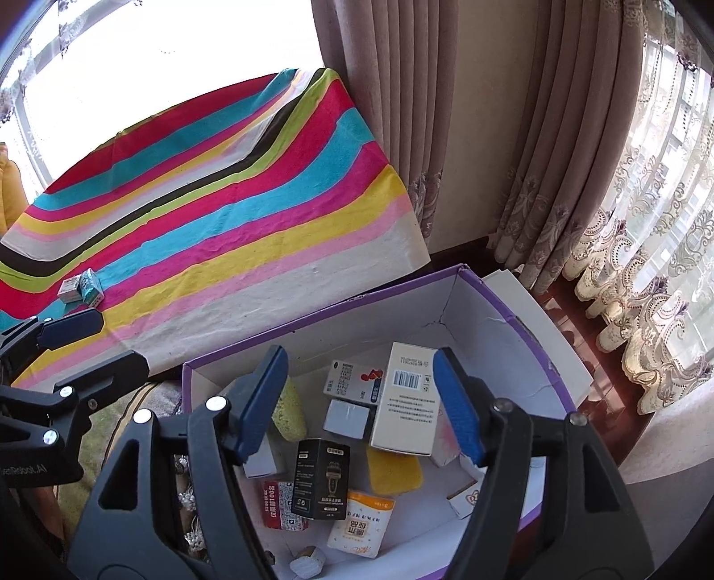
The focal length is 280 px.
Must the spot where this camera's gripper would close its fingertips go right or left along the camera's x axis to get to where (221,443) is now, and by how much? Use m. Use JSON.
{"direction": "left", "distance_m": 0.039}

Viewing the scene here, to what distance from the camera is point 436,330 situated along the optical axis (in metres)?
0.34

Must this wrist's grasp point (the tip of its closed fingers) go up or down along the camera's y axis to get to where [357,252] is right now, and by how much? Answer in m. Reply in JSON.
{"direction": "up", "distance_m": 0.063}

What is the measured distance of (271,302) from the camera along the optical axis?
255 millimetres

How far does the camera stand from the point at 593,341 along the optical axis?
72.3 centimetres

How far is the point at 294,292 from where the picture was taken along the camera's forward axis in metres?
0.26

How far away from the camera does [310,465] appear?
0.20 metres

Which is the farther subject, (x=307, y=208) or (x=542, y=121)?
(x=542, y=121)

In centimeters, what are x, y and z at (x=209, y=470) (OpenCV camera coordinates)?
(-3.6, 4.6, 4.6)

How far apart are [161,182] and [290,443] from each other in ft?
1.87

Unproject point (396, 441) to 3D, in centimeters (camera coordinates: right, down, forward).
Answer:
(2.8, 12.9, 18.8)

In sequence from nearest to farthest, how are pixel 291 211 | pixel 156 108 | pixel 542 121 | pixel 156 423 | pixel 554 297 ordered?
pixel 156 423 → pixel 291 211 → pixel 156 108 → pixel 542 121 → pixel 554 297

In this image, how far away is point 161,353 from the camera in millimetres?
216

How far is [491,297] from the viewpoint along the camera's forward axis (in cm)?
24.2

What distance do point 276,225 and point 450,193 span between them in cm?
61.4

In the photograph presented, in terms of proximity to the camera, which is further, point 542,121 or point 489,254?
point 489,254

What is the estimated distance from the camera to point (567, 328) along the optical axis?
79.9 centimetres

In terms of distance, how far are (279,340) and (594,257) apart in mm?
1004

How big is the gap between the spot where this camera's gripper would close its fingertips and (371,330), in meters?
0.17

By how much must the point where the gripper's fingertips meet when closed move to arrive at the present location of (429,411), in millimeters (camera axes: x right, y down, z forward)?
(55, 73, 73)

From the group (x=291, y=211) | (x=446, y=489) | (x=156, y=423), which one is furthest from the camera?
(x=291, y=211)

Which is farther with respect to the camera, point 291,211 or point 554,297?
point 554,297

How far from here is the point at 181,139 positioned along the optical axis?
497 mm

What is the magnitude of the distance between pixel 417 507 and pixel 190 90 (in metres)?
0.89

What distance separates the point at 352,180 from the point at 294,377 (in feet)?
0.84

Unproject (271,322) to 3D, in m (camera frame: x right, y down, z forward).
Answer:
(-0.082, 0.041, 0.239)

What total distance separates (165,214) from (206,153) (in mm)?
218
